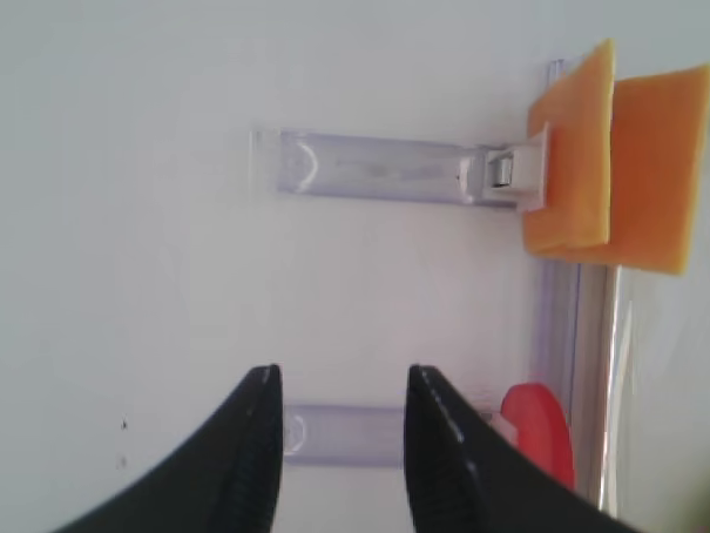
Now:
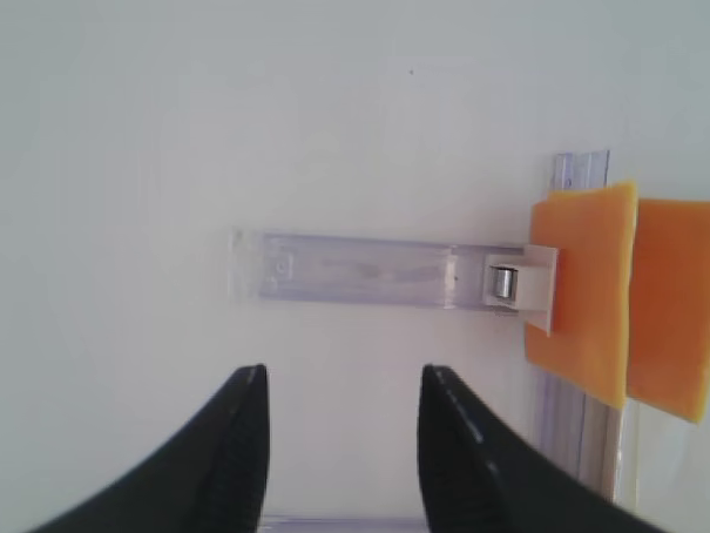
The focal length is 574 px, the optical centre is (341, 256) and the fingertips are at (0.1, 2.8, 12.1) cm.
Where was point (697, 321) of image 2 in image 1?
[676, 179]
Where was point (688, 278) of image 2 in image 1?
[666, 141]
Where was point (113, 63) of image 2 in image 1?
out of view
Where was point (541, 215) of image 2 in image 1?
[535, 108]
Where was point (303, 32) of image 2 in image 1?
out of view
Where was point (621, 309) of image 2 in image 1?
[602, 150]
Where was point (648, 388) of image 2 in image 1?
[633, 253]
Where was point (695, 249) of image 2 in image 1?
[671, 113]
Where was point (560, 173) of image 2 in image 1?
[553, 77]
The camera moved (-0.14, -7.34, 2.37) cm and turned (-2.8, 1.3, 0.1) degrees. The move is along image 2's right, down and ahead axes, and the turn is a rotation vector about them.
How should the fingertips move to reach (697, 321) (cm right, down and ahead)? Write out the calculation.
In image 1: (676, 179)
Lens distortion: small
Without the rotation = (676, 179) rotated by (2.8, -1.3, -0.1) degrees = (661, 151)
Shift in y = 151 - 321 = -170 px
Pixels from centre = 151 - 256 = -105 px
Depth = (focal length × move down - pixels from centre × move ahead) / shift = (574 × (-7.34) - (-105) × 2.37) / (-170) = (-4213.16 - (-248.85)) / (-170) = -3964.31 / (-170) = 23.3 cm
Right of the camera ≈ 14.3 cm
Down from the camera ≈ 2.6 cm
Offset = (right, down, depth) - fingertips = (14.3, 2.6, 23.3) - (0.1, 2.8, 12.1) = (14.2, -0.2, 11.2) cm
Would the fingertips close on that exact spot? no
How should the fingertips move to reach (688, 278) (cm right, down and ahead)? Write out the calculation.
In image 1: (666, 141)
Lens distortion: small
Without the rotation = (666, 141) rotated by (2.8, -1.3, -0.1) degrees = (652, 113)
Shift in y = 113 - 278 = -165 px
Pixels from centre = 113 - 256 = -143 px
Depth = (focal length × move down - pixels from centre × move ahead) / shift = (574 × (-7.34) - (-143) × 2.37) / (-165) = (-4213.16 - (-338.91)) / (-165) = -3874.25 / (-165) = 23.5 cm
Right of the camera ≈ 14.0 cm
Down from the camera ≈ 0.9 cm
Offset = (right, down, depth) - fingertips = (14.0, 0.9, 23.5) - (0.1, 2.8, 12.1) = (13.9, -1.9, 11.4) cm
Would the fingertips close on that exact spot? no
